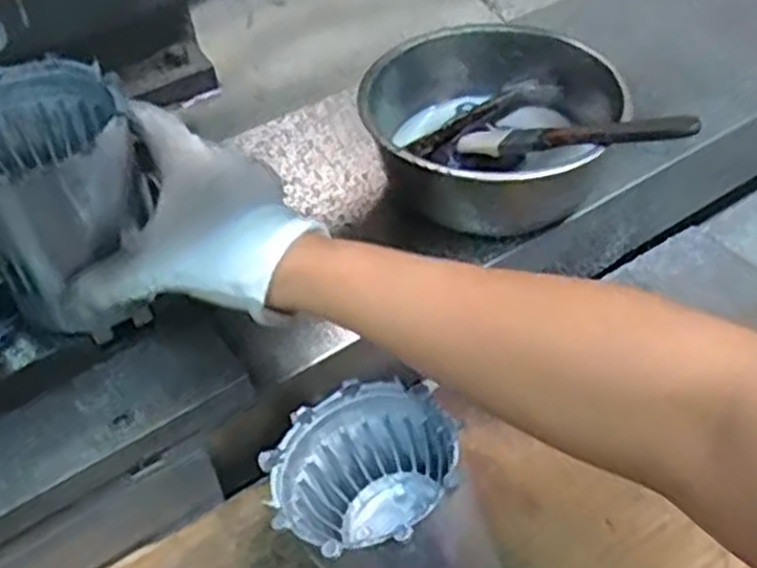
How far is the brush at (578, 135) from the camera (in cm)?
55.7
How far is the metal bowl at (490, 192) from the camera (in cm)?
61.7
